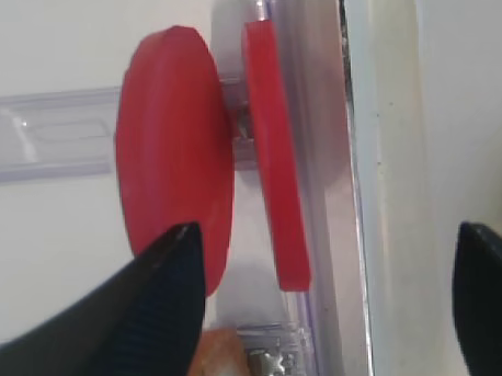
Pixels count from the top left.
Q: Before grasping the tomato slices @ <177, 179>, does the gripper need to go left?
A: Yes
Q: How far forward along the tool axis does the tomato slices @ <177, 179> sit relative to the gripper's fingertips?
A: 0.8 inches forward.
